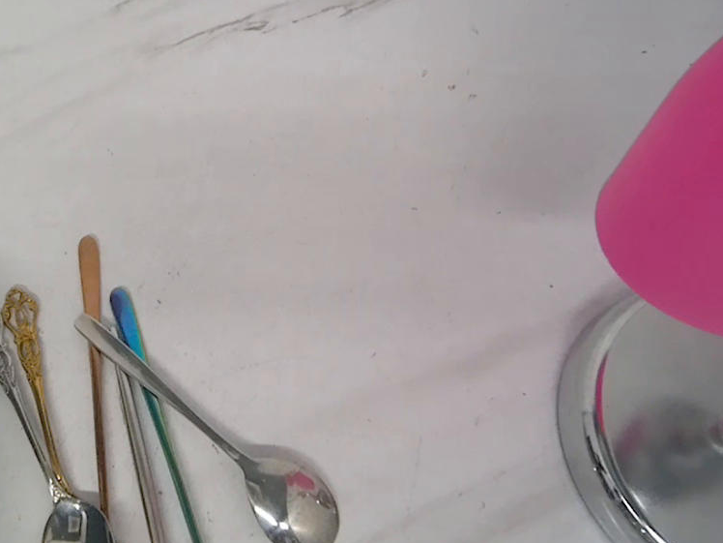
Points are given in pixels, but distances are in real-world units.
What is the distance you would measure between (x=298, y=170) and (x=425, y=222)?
0.256 feet

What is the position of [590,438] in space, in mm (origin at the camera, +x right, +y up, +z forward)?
(102, -75, 359)

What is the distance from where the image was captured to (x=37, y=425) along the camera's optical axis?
0.306m

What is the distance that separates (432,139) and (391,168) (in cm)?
3.2

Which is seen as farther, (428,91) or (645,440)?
(428,91)

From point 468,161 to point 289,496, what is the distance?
0.215m

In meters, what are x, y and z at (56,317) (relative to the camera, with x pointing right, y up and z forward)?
(-0.166, -0.024, 0.329)

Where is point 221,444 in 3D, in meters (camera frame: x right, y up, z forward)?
(-0.071, -0.082, 0.324)

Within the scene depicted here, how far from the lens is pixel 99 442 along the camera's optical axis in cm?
30.7

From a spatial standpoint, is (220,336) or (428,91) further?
(428,91)

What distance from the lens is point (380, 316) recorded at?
0.375m

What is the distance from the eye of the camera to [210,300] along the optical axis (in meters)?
0.355

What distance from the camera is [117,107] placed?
1.269ft

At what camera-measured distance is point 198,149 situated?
1.275 ft

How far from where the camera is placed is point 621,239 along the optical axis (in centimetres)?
27.5

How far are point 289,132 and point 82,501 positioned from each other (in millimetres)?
235

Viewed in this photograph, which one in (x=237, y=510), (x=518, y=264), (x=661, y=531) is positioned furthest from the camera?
(x=518, y=264)

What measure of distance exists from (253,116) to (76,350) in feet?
0.572

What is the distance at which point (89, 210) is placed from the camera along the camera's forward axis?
0.357 m

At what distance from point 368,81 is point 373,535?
253 millimetres

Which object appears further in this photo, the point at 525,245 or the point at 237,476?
the point at 525,245

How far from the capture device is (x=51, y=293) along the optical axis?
333 mm

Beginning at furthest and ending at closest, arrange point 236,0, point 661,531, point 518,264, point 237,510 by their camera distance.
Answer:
point 236,0, point 518,264, point 661,531, point 237,510
